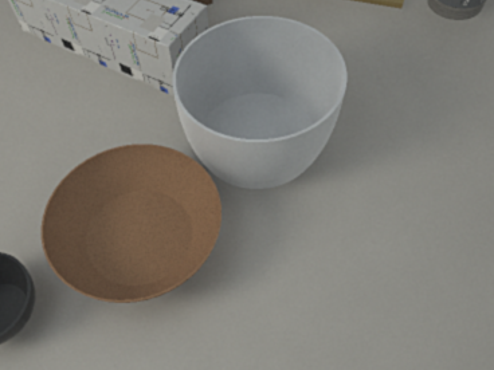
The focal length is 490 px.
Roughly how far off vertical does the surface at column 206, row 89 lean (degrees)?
About 12°
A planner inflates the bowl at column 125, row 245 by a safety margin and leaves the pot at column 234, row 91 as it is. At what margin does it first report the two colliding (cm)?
About 0.8 centimetres
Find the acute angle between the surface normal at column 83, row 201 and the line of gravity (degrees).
About 47°
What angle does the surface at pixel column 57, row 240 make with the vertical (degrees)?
About 34°
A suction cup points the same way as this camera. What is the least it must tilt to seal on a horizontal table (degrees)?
About 34°
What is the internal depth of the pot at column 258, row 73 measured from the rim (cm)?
About 8.3 centimetres
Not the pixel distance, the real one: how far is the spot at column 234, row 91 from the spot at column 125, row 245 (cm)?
About 20.3 centimetres
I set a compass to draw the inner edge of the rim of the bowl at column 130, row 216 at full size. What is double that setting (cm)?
About 15.0 centimetres
